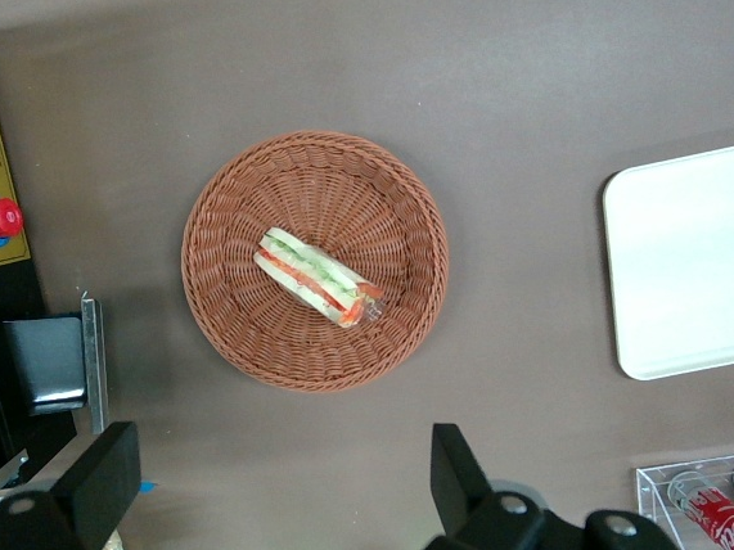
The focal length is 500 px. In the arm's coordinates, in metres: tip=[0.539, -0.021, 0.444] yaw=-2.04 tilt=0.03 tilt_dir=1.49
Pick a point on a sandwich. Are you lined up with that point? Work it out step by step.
Sandwich: pixel (316, 279)
Going straight down, the gripper lands at: (322, 260)
Offset right in the picture ≈ -0.006 m
Offset up in the picture ≈ -0.017 m
Picture right, in the arm's axes = (cos(yaw), sin(yaw)) = (cos(-2.04), sin(-2.04)) = (-0.452, -0.892)
Picture up, in the arm's axes = (-sin(yaw), cos(yaw)) = (0.892, -0.452)
Move = offset right · picture right + offset up · picture up = -0.006 · (-0.452, -0.892) + (-0.017) · (0.892, -0.452) = (-0.012, 0.013) m
Goal = tip + move = (0.539, -0.021) + (-0.012, 0.013) = (0.527, -0.008) m
Distance to move = √((-0.012)² + 0.013²) = 0.018 m
Lined up (within 0.02 m)? 0.018 < 0.02, so yes
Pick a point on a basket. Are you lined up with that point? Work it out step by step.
Basket: pixel (221, 305)
Going straight down, the gripper lands at: (322, 260)
Offset right in the picture ≈ -0.121 m
Offset up in the picture ≈ -0.060 m
Picture right, in the arm's axes = (cos(yaw), sin(yaw)) = (cos(-2.04), sin(-2.04)) = (-0.452, -0.892)
Picture up, in the arm's axes = (-sin(yaw), cos(yaw)) = (0.892, -0.452)
Move = offset right · picture right + offset up · picture up = -0.121 · (-0.452, -0.892) + (-0.060) · (0.892, -0.452) = (0.001, 0.135) m
Goal = tip + move = (0.539, -0.021) + (0.001, 0.135) = (0.540, 0.114) m
Distance to move = √(0.001² + 0.135²) = 0.135 m
Lined up (within 0.02 m)? 0.135 ≥ 0.02, so no
